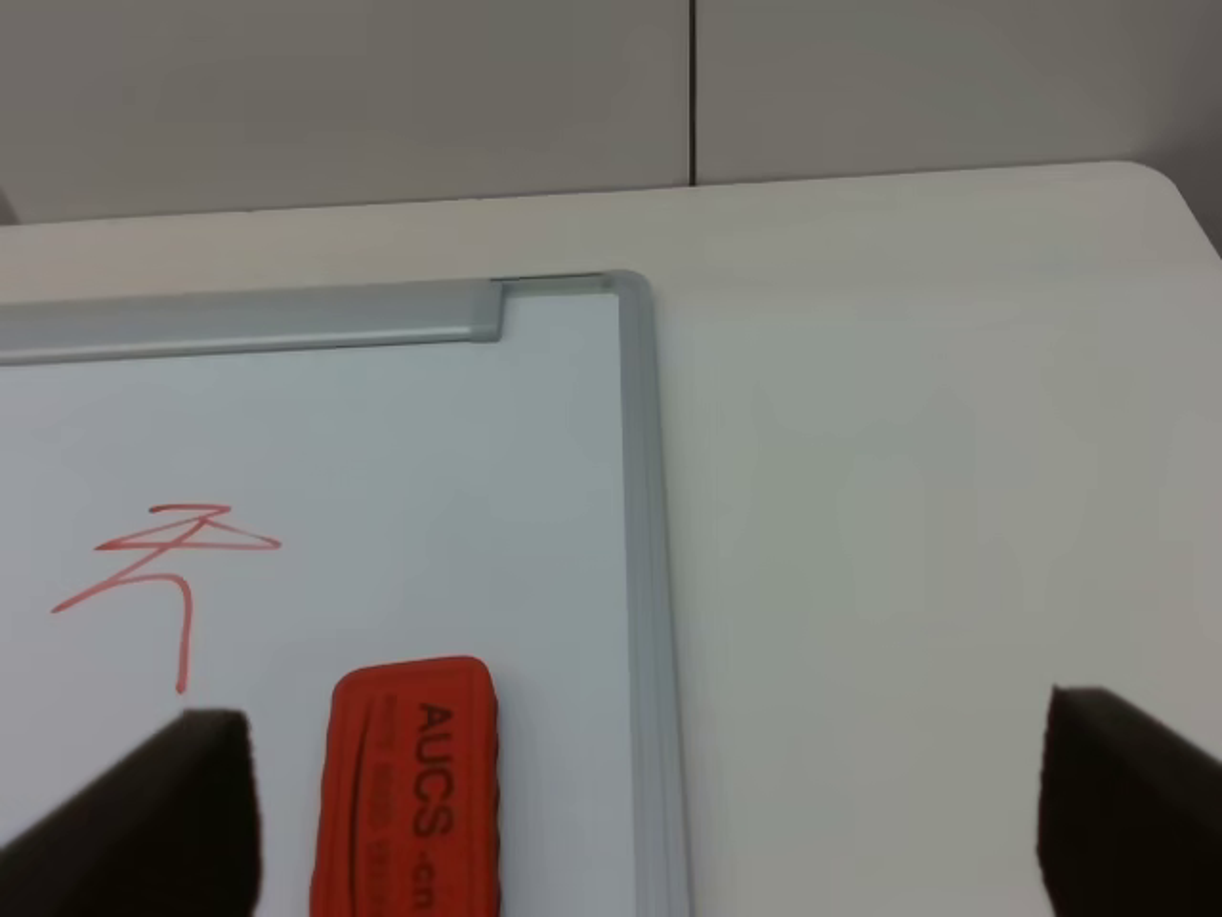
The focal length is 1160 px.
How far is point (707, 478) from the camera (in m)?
0.504
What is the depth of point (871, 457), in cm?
50.8
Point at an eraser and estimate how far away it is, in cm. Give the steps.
Pixel: (411, 784)
Endpoints: (321, 786), (497, 786)
Size in the image = 497 - 321 = 176 px
Real size ≈ 5.9 cm
Depth = focal length × real size / size in the image = 1160 × 5.9 / 176 = 38.9 cm
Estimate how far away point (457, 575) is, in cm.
47.1
